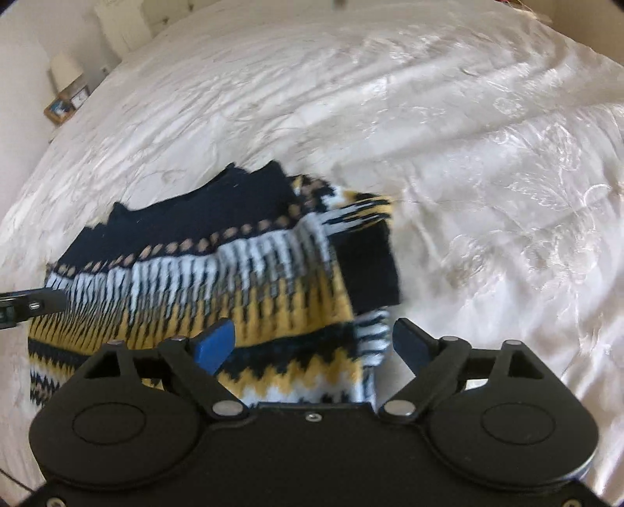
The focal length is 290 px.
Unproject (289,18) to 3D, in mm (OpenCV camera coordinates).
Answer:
(-71, -664, 597)

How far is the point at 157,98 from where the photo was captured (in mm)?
496

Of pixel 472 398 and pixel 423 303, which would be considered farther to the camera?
pixel 423 303

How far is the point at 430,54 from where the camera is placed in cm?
33.7

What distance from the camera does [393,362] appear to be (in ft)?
0.53

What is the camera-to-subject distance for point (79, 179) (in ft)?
1.34

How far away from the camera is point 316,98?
0.32m

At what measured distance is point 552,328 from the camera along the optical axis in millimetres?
138

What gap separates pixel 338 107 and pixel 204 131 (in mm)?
178

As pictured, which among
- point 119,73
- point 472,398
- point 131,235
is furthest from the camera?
point 119,73

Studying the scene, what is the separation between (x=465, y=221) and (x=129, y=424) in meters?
0.22

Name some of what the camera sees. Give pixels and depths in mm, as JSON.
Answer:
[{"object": "folded sweater", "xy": [218, 285], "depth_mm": 206}, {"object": "white bedspread", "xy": [468, 156], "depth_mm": 213}]

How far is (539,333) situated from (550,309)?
0.065ft

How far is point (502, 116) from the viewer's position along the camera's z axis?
234mm

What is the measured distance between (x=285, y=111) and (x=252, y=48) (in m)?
0.35

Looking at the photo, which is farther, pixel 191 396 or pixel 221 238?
pixel 221 238

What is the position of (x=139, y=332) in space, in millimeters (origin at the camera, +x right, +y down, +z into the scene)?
(-143, 59, 200)

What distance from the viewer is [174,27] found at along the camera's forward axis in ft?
2.99
